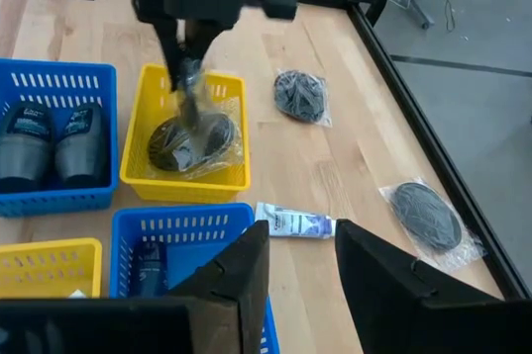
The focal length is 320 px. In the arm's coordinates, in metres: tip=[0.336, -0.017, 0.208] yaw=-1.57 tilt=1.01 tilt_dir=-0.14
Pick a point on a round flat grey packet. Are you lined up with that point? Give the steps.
Round flat grey packet: pixel (190, 138)
Where the gripper would land if lowered vertically: (224, 341)
Error right in the image ≈ -0.056 m
Error up in the image ≈ 0.173 m
Image right, in the arm's axes = (cos(yaw), sin(yaw)) = (cos(-1.57), sin(-1.57)) = (0.001, -1.000)
Image up, in the arm's axes = (-sin(yaw), cos(yaw)) = (1.000, 0.001)
Move = error right × image right + error up × image up = -0.056 × (0.001, -1.000) + 0.173 × (1.000, 0.001) = (0.173, 0.056) m
New position = tip + move = (0.336, -0.017) + (0.173, 0.056) = (0.509, 0.039) m
Length of the move = √(0.173² + 0.056²) = 0.182 m
Lined up (within 0.02 m)? 0.182 ≥ 0.02, so no
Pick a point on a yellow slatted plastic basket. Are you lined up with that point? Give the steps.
Yellow slatted plastic basket: pixel (231, 174)
Where the gripper would land if lowered vertically: (224, 341)
Error right in the image ≈ -0.011 m (measured parallel to the ground, though from here the point appears right of the landing spot)
Error up in the image ≈ 0.146 m
Image right, in the arm's axes = (cos(yaw), sin(yaw)) = (cos(-1.57), sin(-1.57)) = (0.001, -1.000)
Image up, in the arm's axes = (-sin(yaw), cos(yaw)) = (1.000, 0.001)
Move = error right × image right + error up × image up = -0.011 × (0.001, -1.000) + 0.146 × (1.000, 0.001) = (0.146, 0.011) m
New position = tip + move = (0.336, -0.017) + (0.146, 0.011) = (0.482, -0.006) m
Length of the move = √(0.146² + 0.011²) = 0.146 m
Lined up (within 0.02 m)? 0.146 ≥ 0.02, so no
